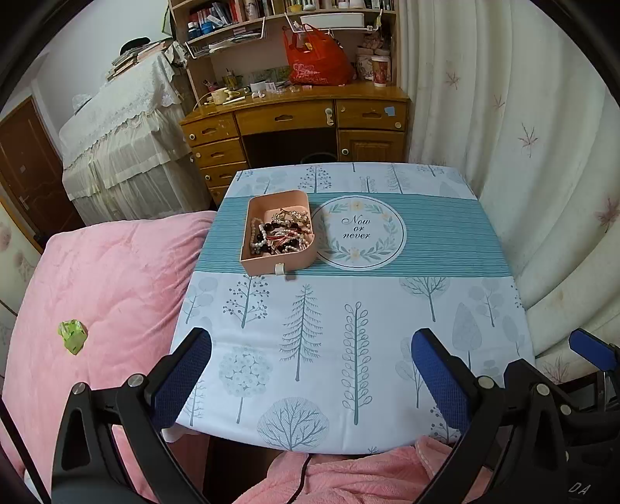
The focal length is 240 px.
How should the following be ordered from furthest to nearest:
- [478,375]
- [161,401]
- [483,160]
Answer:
[483,160], [478,375], [161,401]

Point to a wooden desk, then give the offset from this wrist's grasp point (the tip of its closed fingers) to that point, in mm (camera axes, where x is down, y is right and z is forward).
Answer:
(294, 116), offset (-730, -68, 845)

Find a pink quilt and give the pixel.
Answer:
(101, 294)

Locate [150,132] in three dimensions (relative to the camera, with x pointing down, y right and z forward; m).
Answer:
(-0.722, -0.877, 0.955)

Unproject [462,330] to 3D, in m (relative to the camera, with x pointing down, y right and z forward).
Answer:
(0.110, 0.251, 0.320)

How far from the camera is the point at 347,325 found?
1.178 feet

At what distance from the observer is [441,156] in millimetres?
695

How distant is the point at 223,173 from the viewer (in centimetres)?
129.0

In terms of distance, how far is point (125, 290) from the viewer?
2.016ft

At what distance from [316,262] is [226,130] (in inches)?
40.46

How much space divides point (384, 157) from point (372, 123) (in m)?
0.199

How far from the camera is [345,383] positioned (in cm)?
30.7

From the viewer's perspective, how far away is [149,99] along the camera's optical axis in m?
0.882

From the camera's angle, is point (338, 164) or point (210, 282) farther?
point (338, 164)

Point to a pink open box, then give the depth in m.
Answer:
(254, 264), 0.407 m

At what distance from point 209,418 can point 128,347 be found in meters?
0.416

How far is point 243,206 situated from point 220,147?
833 mm

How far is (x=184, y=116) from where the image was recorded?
1.090m

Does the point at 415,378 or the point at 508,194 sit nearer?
the point at 415,378

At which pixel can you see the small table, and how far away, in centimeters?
[387,368], 31.1 centimeters

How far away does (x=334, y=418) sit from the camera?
278mm
